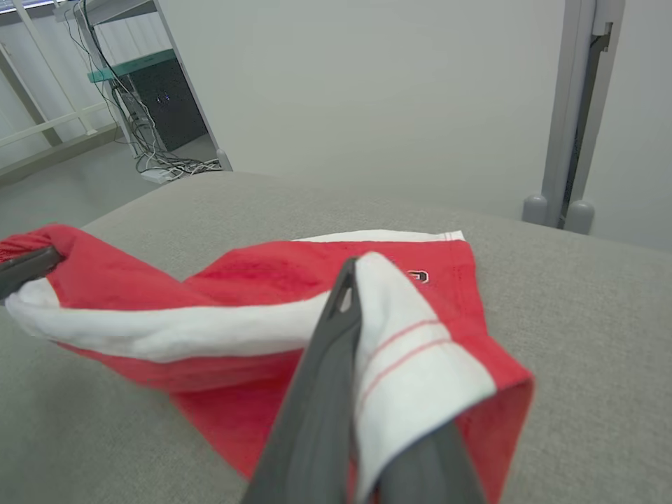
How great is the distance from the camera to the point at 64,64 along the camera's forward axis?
2.46 m

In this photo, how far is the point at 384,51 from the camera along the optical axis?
1.987 ft

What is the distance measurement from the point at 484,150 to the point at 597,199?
203 millimetres

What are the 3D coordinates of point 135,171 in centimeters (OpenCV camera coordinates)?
(-118.4, -48.3, 212.2)

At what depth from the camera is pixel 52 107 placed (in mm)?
2490

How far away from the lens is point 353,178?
850 mm

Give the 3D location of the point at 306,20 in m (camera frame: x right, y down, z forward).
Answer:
(-0.059, -0.463, 0.678)

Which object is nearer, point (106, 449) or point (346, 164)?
point (106, 449)

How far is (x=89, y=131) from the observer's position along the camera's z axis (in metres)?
2.64

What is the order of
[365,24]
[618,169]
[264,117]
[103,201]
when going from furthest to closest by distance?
[103,201] > [264,117] > [365,24] > [618,169]

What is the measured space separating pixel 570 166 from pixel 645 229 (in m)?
0.15

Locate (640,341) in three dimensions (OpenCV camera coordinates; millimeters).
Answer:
(196, 59, 200)

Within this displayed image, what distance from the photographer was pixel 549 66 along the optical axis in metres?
0.45

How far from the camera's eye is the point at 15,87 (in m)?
2.33

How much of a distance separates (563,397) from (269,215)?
1.190ft

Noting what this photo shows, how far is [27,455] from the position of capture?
0.25 metres

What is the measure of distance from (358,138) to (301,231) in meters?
0.45

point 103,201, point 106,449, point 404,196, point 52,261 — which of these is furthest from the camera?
point 103,201

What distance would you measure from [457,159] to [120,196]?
6.173 feet

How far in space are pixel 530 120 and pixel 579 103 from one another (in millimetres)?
69

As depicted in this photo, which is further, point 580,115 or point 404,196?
point 404,196

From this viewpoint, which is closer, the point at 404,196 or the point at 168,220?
the point at 168,220

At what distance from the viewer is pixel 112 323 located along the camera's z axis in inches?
4.92
